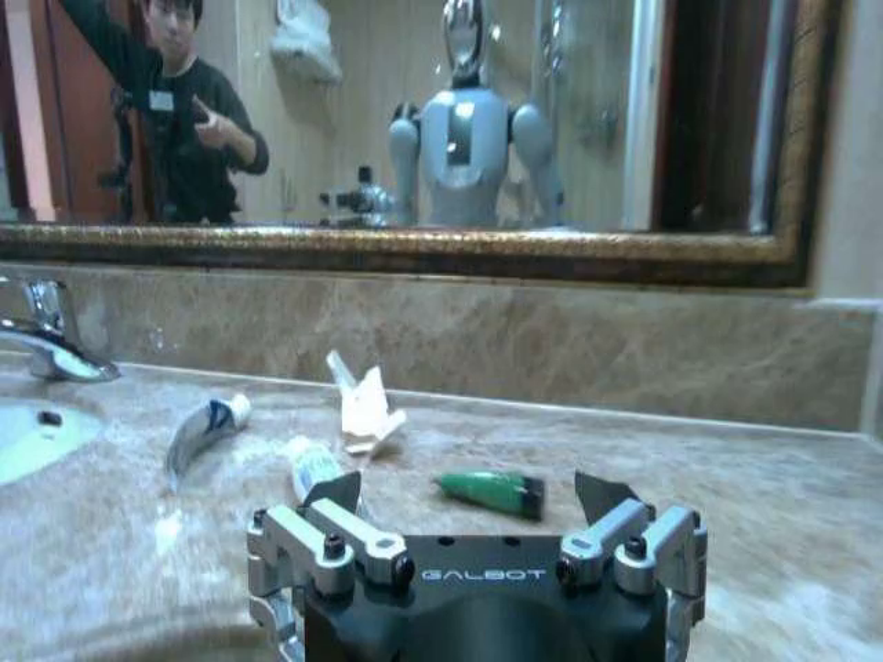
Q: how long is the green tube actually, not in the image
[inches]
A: 3.7in
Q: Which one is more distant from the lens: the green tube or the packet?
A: The packet
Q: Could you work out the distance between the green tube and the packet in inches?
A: 8.0in
